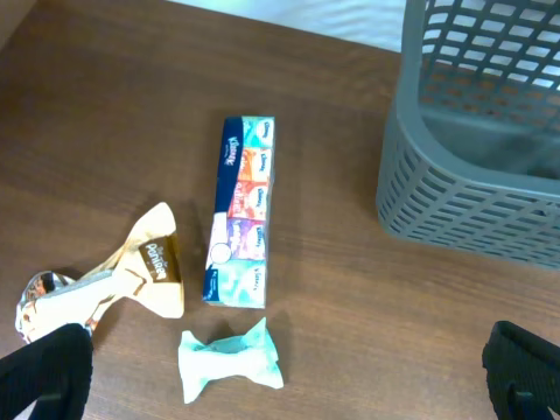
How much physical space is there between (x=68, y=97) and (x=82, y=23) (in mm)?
162

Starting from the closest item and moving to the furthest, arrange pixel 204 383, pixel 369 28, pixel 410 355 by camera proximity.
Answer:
pixel 204 383 → pixel 410 355 → pixel 369 28

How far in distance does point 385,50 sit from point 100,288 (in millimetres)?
603

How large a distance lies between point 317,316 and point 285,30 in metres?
0.511

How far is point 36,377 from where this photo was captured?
0.227ft

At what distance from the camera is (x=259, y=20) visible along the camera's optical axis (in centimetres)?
70.4

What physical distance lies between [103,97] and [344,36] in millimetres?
431

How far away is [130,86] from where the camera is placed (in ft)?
2.107

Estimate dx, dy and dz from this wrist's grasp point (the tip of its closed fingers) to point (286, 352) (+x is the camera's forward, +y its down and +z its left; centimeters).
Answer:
(39.0, 14.9, -0.4)

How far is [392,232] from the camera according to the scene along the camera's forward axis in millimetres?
530

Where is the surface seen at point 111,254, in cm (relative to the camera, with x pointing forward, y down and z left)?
(53.2, 6.2, 22.9)

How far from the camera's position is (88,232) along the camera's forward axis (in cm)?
54.5

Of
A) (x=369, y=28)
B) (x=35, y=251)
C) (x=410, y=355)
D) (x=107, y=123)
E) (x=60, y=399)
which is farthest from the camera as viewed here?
(x=369, y=28)

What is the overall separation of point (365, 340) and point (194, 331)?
22.3 cm

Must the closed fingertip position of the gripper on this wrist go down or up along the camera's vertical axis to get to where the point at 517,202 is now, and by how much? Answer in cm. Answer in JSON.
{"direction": "up", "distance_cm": 4.0}

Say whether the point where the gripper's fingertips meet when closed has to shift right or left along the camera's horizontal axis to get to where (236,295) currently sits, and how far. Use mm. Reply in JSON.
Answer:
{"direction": "left", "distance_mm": 57}

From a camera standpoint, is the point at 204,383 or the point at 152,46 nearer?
the point at 204,383

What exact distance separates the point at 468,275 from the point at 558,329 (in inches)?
5.47

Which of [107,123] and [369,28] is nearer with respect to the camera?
[107,123]

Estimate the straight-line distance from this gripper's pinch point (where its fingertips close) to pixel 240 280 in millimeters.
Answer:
376

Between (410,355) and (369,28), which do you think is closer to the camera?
(410,355)

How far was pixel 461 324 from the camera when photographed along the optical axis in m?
0.498

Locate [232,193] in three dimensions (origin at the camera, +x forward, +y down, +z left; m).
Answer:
(0.508, -0.022, 0.062)

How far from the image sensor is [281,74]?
65.7 cm

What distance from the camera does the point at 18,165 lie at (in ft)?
1.917

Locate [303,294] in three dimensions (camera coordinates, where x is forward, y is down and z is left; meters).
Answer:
(0.514, 0.115, -0.033)

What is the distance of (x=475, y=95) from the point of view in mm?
548
